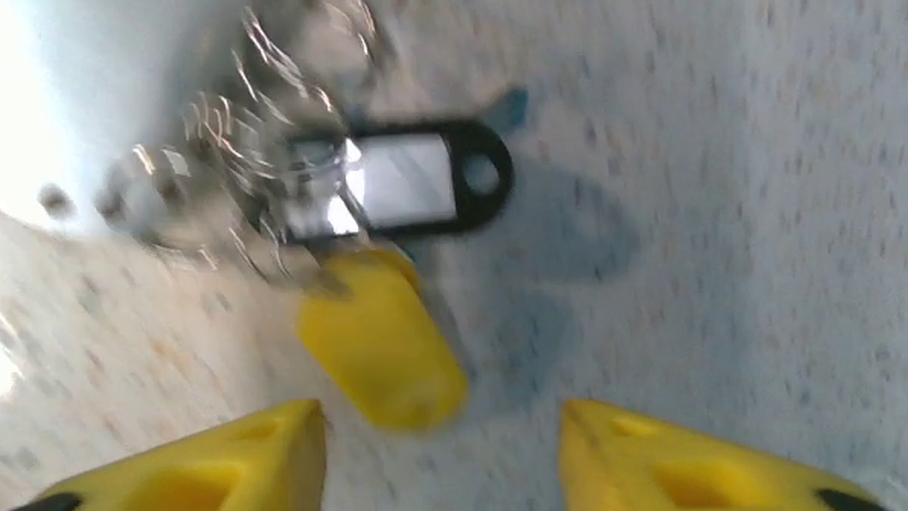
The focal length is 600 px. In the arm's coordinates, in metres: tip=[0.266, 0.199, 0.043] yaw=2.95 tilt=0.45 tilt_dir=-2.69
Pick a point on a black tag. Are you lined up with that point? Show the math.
Black tag: at (480, 174)
Where the gripper would land: (398, 367)
Offset right in the picture ≈ 0.019 m
Offset up in the picture ≈ 0.035 m
Picture right, in the arm's axes = (cos(yaw), sin(yaw)) = (cos(2.95), sin(2.95)) = (-0.982, 0.190)
Picture up, in the arm's axes = (-sin(yaw), cos(yaw)) = (-0.190, -0.982)
Move = offset right * picture right + offset up * picture up = 0.019 * (-0.982, 0.190) + 0.035 * (-0.190, -0.982) = (-0.025, -0.031) m
Target = tip + move = (0.266, 0.199) + (-0.025, -0.031) = (0.241, 0.168) m
Distance to move = sqrt((-0.025)^2 + (-0.031)^2) = 0.040 m
Lined up (within 0.02 m)? 0.040 >= 0.02, so no
